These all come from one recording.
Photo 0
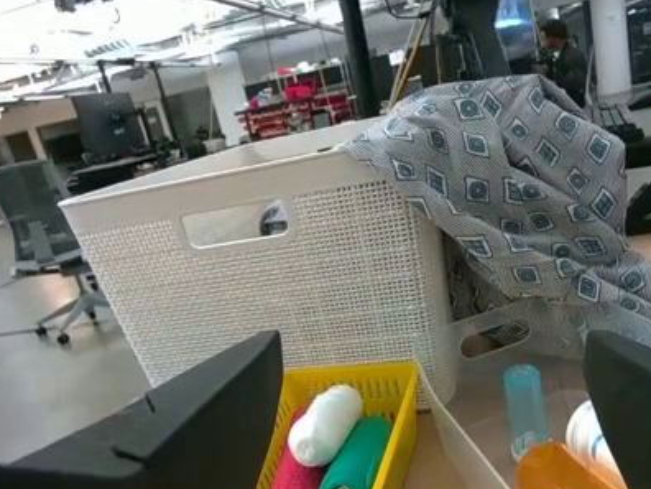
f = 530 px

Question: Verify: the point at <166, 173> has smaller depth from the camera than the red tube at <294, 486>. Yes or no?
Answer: no

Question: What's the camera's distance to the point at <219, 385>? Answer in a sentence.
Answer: The camera's distance to the point at <219, 385> comes out to 8.1cm.

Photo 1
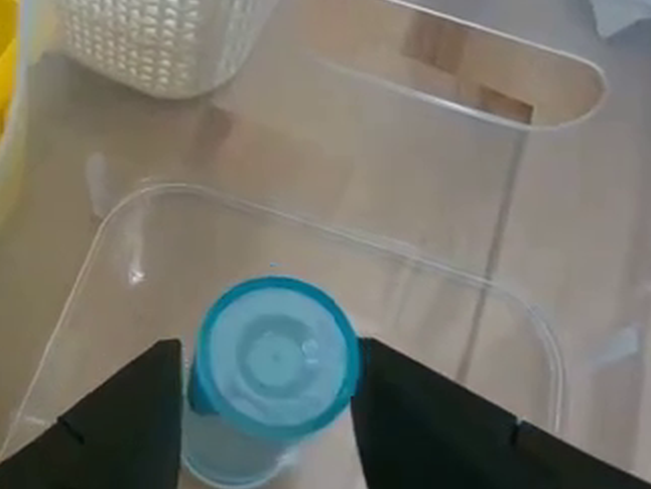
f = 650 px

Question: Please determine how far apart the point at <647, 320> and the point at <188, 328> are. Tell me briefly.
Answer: Straight-line distance, the point at <647, 320> to the point at <188, 328>: 12.0cm.

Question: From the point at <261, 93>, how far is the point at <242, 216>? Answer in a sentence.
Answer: Between the point at <261, 93> and the point at <242, 216>, the distance is 4.1cm.

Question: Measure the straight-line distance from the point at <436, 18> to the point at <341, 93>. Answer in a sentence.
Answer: The point at <436, 18> and the point at <341, 93> sit about 4.7cm from each other.

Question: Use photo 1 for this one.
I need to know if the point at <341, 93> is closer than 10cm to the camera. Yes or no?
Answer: no

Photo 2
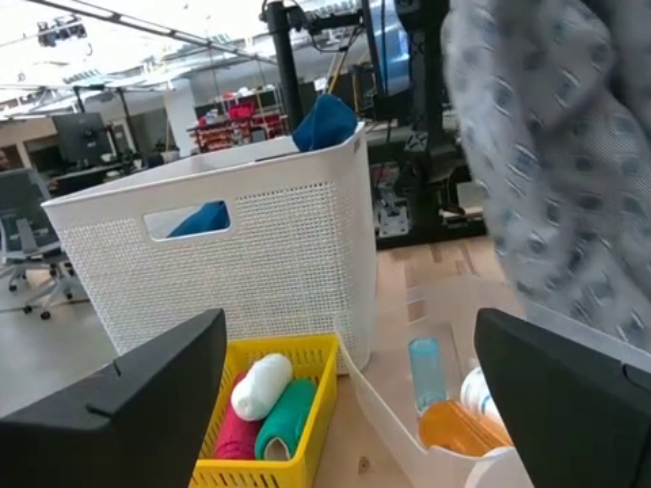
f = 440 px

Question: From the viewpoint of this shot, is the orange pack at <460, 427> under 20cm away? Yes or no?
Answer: no

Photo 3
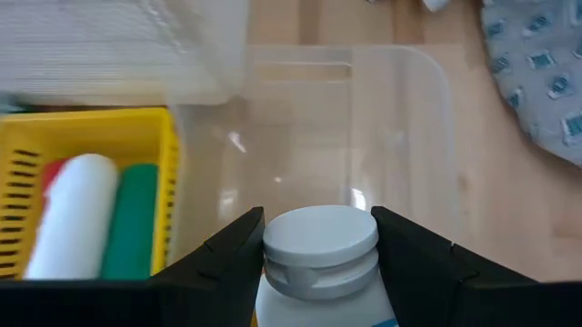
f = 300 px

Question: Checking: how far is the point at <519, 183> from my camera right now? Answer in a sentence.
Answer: The camera's distance to the point at <519, 183> comes out to 20.0cm.

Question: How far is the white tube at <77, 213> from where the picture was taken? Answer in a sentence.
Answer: The image puts the white tube at <77, 213> at a depth of 15.8cm.

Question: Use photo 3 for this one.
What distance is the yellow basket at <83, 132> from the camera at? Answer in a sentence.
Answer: From where the picture was taken, the yellow basket at <83, 132> is about 19.1cm away.

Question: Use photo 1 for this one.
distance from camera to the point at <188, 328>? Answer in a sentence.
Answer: The point at <188, 328> lies at roughly 15.4cm from the camera.

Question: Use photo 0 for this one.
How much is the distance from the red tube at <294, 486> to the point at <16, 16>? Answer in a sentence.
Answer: The Euclidean distance from the red tube at <294, 486> to the point at <16, 16> measures 581.2cm.

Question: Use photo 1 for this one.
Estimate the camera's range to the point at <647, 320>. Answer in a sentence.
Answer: The distance from the camera to the point at <647, 320> is 18.7cm.

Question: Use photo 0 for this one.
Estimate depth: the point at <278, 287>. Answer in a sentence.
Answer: In camera coordinates, the point at <278, 287> has a depth of 41.6cm.

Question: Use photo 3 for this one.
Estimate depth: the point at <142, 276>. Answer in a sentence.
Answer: The estimated depth of the point at <142, 276> from the camera is 16.1cm.

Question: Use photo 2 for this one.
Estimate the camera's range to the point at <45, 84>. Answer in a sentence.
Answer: Seen from the camera, the point at <45, 84> lies at a depth of 469.6cm.

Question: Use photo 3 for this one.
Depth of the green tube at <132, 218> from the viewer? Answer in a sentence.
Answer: The green tube at <132, 218> appears at a camera distance of 17.4cm.

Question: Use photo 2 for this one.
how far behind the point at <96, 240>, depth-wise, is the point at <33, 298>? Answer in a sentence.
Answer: The extra depth of the point at <33, 298> over the point at <96, 240> is 315.3cm.

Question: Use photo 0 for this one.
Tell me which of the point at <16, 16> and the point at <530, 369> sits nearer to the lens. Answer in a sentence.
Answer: Of the point at <16, 16> and the point at <530, 369>, the camera is closer to the point at <530, 369>.

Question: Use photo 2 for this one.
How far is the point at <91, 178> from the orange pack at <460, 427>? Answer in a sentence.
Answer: As the crow flies, the point at <91, 178> to the orange pack at <460, 427> is 401.7cm.

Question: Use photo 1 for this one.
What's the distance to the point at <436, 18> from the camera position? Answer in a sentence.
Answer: The camera sees the point at <436, 18> at a depth of 21.8cm.

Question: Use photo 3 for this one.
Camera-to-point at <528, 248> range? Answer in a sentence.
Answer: From the lens, the point at <528, 248> is about 19.1cm away.

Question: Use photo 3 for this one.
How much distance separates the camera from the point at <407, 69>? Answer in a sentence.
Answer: Looking through the camera, the point at <407, 69> is about 22.5cm away.

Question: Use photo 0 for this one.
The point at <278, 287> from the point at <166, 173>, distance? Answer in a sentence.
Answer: The distance separating the point at <278, 287> and the point at <166, 173> is roughly 25.6cm.

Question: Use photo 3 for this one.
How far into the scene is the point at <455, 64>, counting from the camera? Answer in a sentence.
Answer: The point at <455, 64> is at a depth of 22.2cm.

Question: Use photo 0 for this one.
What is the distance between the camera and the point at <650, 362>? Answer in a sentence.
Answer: The point at <650, 362> lies at roughly 8.1cm from the camera.

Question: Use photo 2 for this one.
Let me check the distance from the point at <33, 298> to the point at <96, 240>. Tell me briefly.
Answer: Straight-line distance, the point at <33, 298> to the point at <96, 240>: 388.6cm.

